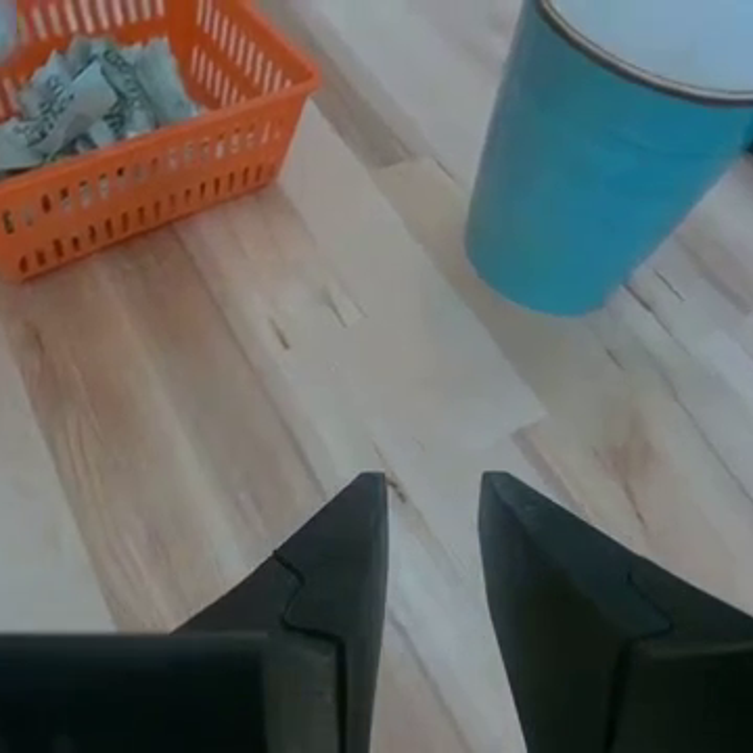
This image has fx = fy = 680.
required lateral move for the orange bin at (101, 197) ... left
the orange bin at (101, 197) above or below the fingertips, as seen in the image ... above
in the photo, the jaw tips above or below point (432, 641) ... above
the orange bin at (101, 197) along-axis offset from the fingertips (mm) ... 162
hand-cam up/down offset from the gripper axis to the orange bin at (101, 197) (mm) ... 31 up
